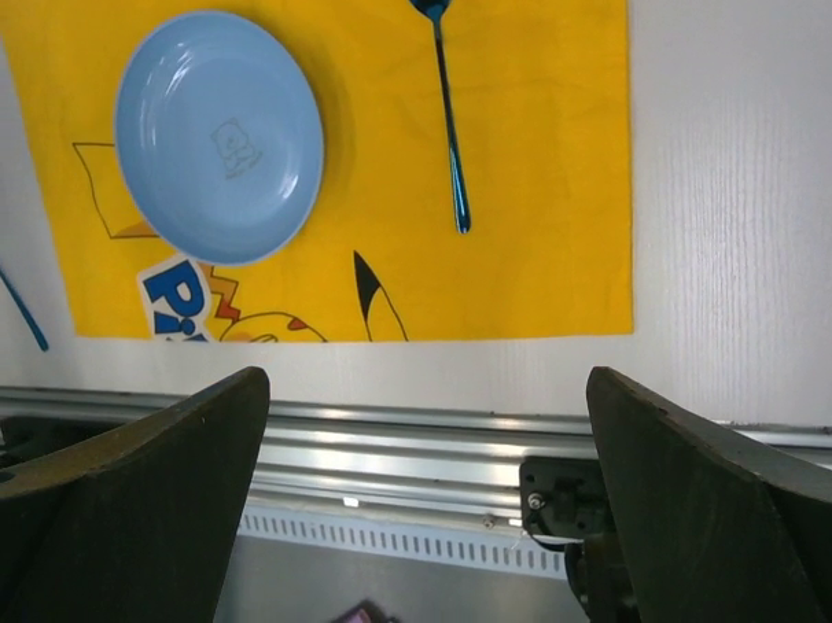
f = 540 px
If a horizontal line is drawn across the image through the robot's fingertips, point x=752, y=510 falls below it.
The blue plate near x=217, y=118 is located 39.1 cm from the end effector's fingertips.
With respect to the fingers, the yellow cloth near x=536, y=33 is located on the right.
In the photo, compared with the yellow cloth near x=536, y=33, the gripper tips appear lower.
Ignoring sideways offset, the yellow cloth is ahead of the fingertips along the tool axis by 29.7 cm.
